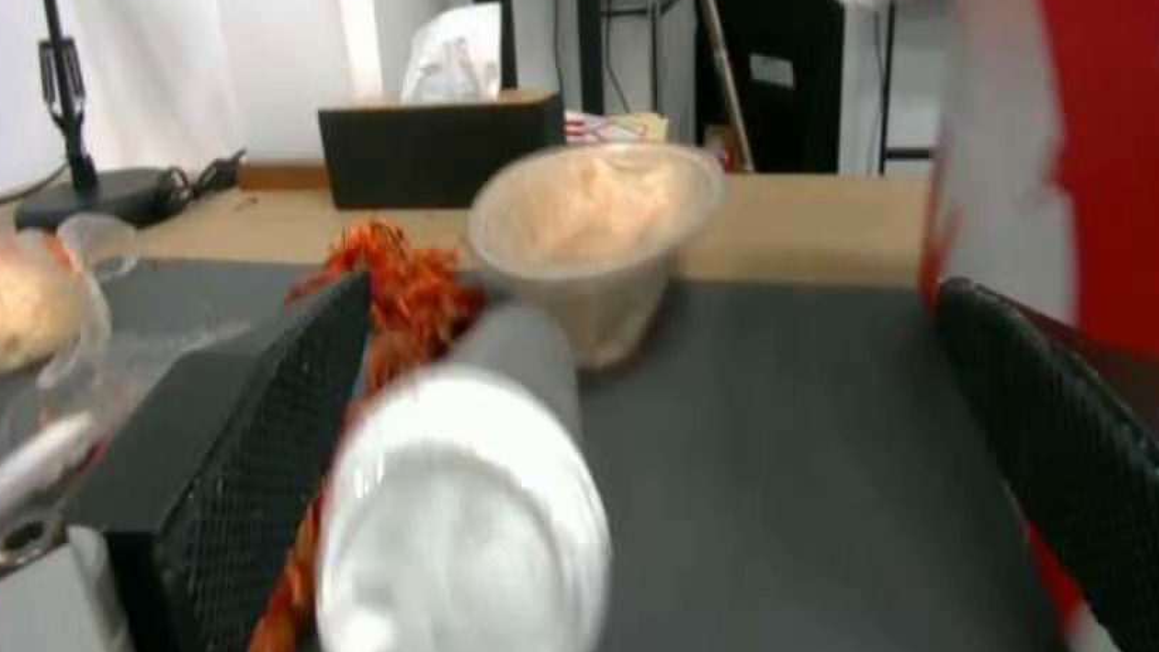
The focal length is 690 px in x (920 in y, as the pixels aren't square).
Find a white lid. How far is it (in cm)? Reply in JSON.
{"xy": [469, 543], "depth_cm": 19.4}
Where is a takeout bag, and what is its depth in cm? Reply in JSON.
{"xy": [1141, 36], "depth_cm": 17.6}
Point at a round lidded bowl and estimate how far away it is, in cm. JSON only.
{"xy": [597, 225], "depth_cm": 48.6}
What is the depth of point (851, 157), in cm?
259.9
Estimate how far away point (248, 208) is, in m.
0.753
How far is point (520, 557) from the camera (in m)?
0.194
